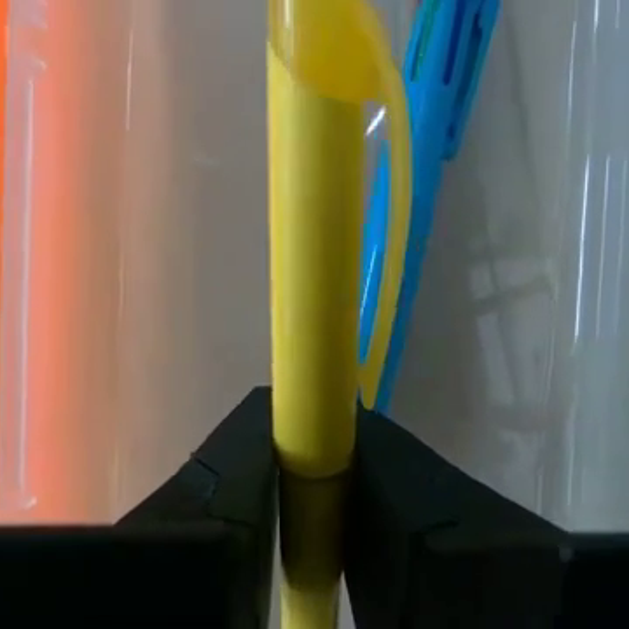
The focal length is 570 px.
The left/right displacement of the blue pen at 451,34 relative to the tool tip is 33mm right.
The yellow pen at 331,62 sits 69mm from the gripper's fingertips.
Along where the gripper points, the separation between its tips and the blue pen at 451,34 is 43mm.
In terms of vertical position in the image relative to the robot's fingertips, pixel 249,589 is further down.
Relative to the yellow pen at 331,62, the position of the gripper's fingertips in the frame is lower.
